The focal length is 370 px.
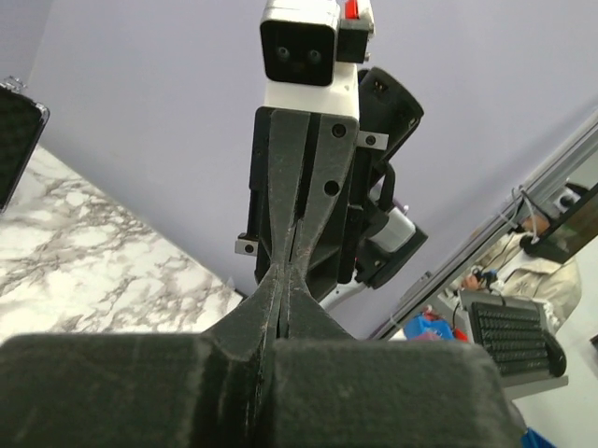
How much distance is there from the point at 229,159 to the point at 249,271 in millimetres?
291

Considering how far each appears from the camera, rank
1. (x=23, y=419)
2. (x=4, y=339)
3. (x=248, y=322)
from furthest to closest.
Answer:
1. (x=4, y=339)
2. (x=248, y=322)
3. (x=23, y=419)

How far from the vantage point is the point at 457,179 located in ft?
2.415

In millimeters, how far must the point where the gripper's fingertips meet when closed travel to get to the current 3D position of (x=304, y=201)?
58

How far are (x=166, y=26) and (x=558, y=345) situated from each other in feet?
3.664

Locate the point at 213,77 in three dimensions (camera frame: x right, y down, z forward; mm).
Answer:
(-187, -323, 776)

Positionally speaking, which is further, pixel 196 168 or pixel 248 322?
pixel 196 168

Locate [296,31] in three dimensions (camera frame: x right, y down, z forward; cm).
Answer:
(-0.3, -10.5, 19.3)

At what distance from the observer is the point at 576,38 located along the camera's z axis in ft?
2.004

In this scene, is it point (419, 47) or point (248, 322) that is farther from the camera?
point (419, 47)

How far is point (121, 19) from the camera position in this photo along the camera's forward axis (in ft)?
2.531

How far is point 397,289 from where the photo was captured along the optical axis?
0.851 meters

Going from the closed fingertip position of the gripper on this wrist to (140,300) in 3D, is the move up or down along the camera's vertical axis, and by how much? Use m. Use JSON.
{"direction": "down", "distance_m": 0.121}

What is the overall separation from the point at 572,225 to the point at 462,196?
0.206 m

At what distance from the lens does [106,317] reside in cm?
64.1

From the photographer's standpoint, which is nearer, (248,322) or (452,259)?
(248,322)

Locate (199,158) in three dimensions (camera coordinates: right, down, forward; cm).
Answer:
(-23.8, -16.4, 85.1)

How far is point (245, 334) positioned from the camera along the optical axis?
81mm

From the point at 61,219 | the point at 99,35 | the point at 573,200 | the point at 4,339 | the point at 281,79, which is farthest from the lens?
the point at 99,35

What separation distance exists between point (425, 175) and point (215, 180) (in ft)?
1.546

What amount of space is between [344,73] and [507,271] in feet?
5.117

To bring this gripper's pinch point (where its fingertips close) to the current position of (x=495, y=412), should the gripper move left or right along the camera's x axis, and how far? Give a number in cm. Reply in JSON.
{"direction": "right", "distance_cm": 2.2}

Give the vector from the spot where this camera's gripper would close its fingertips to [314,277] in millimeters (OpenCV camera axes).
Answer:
(14, 10, 64)

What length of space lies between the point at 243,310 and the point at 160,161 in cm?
86.1

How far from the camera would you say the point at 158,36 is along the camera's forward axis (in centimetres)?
76.9

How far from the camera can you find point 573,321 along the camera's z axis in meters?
2.492

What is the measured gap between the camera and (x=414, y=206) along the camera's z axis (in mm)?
774
